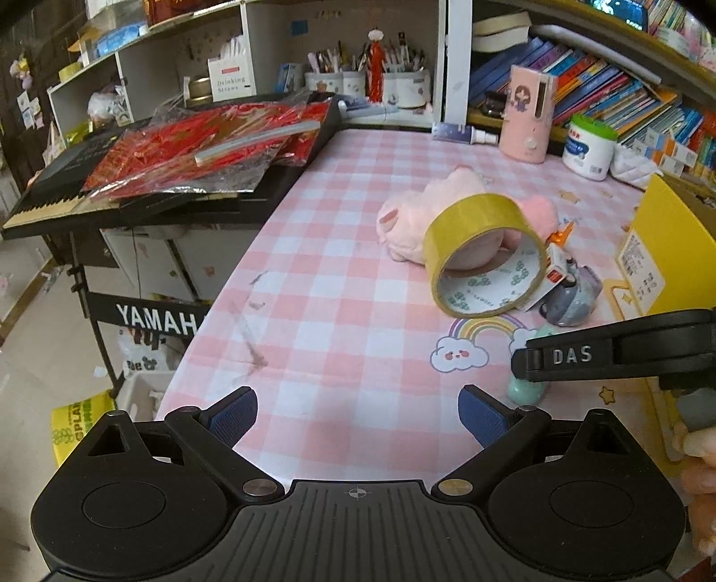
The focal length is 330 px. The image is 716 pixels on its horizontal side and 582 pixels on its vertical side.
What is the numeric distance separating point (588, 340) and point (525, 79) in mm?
478

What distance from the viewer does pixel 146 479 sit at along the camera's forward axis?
5.4 centimetres

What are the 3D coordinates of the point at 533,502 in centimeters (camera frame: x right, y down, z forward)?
(3.4, 3.7, 5.0)

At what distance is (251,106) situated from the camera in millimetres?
505

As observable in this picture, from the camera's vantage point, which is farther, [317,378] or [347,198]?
[347,198]

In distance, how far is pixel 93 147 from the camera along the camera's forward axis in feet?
1.894

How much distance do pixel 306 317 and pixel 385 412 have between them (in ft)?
0.327

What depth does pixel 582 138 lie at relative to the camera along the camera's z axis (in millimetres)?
418

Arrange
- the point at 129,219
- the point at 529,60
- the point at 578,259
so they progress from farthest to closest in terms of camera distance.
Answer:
the point at 529,60
the point at 129,219
the point at 578,259

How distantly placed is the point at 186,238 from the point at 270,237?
785mm

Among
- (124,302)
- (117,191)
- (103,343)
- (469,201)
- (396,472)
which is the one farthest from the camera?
(103,343)

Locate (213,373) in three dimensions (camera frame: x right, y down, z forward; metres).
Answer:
(-0.108, 0.047, 0.227)

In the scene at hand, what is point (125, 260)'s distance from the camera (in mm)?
1075

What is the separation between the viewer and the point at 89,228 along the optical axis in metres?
0.437

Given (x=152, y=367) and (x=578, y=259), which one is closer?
(x=578, y=259)

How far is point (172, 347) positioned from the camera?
993 mm

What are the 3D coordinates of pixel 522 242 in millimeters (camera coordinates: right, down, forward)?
(130, -53, 242)

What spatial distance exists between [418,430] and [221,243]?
941 mm

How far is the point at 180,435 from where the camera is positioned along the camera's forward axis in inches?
2.98

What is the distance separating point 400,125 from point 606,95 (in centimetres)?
47.2

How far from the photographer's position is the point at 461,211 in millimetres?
219

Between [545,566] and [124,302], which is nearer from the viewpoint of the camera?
[545,566]

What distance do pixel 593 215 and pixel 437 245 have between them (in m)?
0.323
